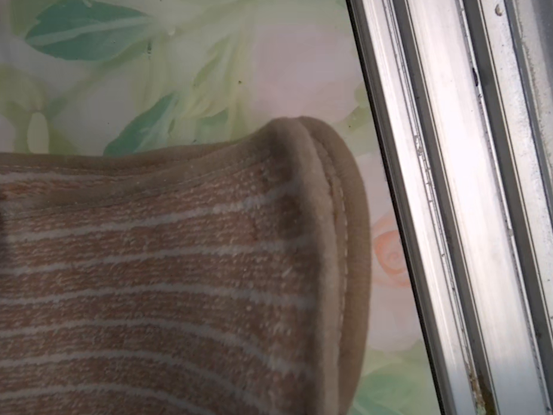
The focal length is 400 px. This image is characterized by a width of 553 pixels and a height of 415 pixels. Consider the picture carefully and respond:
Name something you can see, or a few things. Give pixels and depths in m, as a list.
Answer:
- rail (445,124): 0.166 m
- dishcloth (133,296): 0.173 m

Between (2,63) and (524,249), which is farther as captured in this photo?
(2,63)

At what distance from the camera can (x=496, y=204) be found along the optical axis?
16.6 cm

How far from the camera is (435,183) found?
0.169 metres

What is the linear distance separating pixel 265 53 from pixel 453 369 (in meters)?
0.156

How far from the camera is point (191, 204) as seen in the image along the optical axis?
16.3 cm

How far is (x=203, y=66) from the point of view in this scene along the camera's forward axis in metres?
0.177

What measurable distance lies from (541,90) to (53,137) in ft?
0.698

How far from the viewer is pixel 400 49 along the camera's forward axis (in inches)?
6.53

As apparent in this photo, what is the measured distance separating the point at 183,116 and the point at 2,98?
0.258 ft

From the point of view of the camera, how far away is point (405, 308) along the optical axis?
176 mm

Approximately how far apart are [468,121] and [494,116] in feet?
0.037

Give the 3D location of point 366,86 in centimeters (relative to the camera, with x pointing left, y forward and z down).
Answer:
(-4.0, 17.0, -5.0)

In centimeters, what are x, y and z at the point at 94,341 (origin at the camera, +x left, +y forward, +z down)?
(7.3, 17.8, 5.1)

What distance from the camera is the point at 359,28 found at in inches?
6.59

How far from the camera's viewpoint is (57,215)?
179mm
